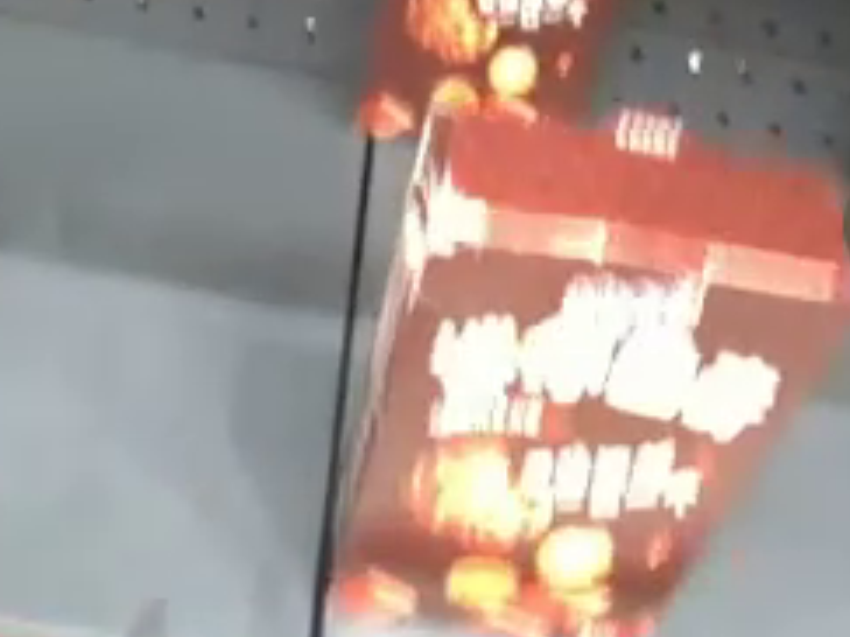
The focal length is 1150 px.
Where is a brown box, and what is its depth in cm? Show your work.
Pixel: (624, 292)
Edges: (379, 339), (783, 426)
Size in pixels = sqrt((783 - 379)^2 + (426 - 339)^2) = 413 px
True size: about 9.3 cm
Depth = focal length * true size / size in pixels = 1150 * 9.3 / 413 = 25.9 cm
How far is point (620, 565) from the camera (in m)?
0.30
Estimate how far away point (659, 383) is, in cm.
25.3
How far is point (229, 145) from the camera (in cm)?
48.9
